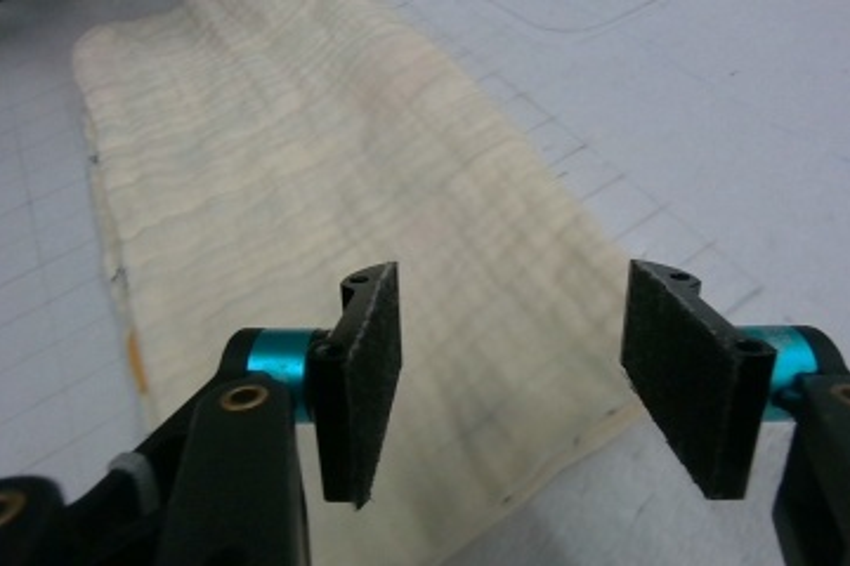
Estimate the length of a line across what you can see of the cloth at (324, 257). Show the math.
Real span ~ 16.0 cm
Opposite edges: (152, 404), (497, 110)
Span in the image = sqrt((497 - 152)**2 + (404 - 110)**2) = 453 px
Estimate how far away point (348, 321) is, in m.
0.081
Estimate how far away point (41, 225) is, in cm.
20.2
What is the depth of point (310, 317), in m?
0.163
